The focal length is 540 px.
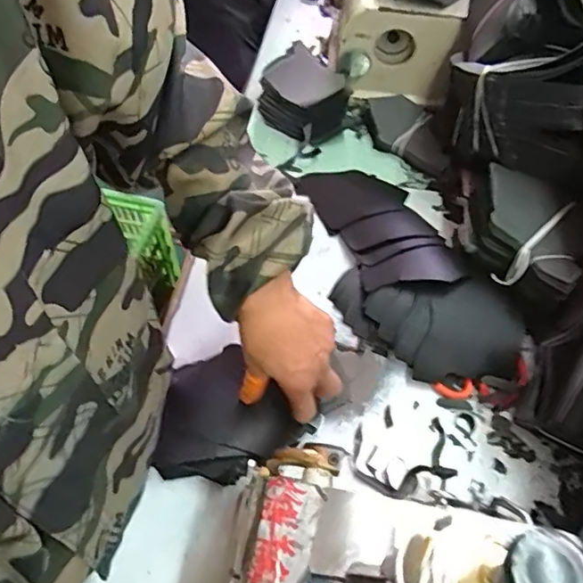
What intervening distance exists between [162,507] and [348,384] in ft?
0.702

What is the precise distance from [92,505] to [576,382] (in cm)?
39.4

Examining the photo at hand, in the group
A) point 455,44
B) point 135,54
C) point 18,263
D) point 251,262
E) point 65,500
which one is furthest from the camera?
point 455,44

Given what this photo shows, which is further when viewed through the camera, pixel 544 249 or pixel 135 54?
pixel 544 249

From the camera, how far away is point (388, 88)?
0.825 meters

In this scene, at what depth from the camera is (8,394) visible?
0.294 m

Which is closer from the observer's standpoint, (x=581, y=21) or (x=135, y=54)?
(x=135, y=54)

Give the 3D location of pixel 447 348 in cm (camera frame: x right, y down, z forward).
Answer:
(16.4, 5.9, 56.9)

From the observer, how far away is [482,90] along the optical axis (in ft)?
1.926

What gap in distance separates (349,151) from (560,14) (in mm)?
304

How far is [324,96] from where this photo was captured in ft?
2.353

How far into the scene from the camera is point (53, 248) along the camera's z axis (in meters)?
0.307

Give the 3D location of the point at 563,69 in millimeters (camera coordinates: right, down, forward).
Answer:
(269, -219, 522)

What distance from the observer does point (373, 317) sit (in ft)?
1.925

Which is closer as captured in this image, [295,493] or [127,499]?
[295,493]

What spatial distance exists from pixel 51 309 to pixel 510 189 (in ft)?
1.528

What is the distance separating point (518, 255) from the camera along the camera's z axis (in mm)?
554

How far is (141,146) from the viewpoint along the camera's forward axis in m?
0.380

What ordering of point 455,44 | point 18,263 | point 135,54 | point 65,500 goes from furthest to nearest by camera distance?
point 455,44 → point 65,500 → point 135,54 → point 18,263

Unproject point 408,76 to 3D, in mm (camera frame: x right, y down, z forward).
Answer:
(178, -327, 806)

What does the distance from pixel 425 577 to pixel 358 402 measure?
365 mm

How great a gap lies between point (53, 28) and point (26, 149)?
67 mm

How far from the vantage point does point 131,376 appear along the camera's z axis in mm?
408
